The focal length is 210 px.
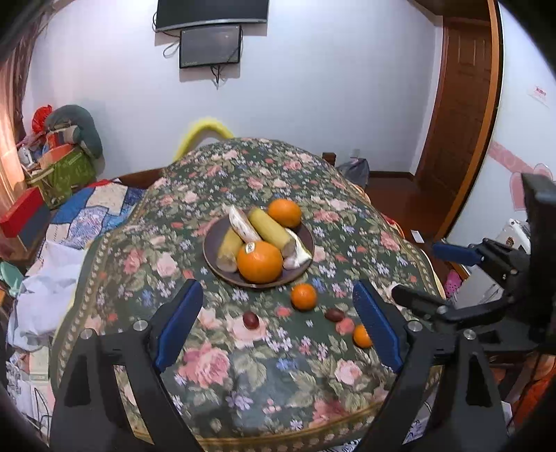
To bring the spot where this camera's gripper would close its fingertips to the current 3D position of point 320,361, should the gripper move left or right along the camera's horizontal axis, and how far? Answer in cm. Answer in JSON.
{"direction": "right", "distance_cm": 5.1}

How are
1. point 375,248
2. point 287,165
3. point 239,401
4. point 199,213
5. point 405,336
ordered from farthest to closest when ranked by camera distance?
point 287,165 > point 199,213 > point 375,248 > point 239,401 > point 405,336

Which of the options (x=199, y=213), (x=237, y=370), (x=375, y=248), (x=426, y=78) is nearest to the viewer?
(x=237, y=370)

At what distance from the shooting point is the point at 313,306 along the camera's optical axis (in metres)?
0.275

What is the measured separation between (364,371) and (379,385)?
0.030 m

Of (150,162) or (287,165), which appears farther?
(150,162)

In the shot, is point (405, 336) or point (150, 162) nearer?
point (405, 336)

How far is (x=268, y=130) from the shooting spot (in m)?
1.506

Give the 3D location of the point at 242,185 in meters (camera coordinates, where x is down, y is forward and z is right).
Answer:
(-0.100, 0.550, -0.095)

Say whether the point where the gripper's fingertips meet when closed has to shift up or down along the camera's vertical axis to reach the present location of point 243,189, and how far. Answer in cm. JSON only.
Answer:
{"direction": "up", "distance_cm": 12.5}

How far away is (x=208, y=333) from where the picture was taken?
0.241m

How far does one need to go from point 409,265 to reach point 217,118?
1464 millimetres

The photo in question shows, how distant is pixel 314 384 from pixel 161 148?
5.449 ft

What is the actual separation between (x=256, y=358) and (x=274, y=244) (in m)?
0.176

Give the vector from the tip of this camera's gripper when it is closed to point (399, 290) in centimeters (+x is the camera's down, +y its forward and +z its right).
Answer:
(1.6, 0.8, 9.3)

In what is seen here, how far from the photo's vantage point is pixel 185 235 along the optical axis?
388 millimetres

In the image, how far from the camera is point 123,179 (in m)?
0.832

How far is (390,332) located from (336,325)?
22.1 centimetres

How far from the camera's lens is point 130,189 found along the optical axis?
831 mm

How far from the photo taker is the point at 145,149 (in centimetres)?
131.6

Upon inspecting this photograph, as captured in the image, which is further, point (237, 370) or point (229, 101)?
point (229, 101)

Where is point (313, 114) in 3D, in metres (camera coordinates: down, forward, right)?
(-0.852, 1.490, 0.272)

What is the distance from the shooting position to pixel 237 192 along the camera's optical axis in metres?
0.535

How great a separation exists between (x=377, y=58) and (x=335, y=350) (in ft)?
6.459

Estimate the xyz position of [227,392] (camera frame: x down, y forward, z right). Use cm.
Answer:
(18.8, 17.9, -5.8)

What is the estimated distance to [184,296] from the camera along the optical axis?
0.306 feet

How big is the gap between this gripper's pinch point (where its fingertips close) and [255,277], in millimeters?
167
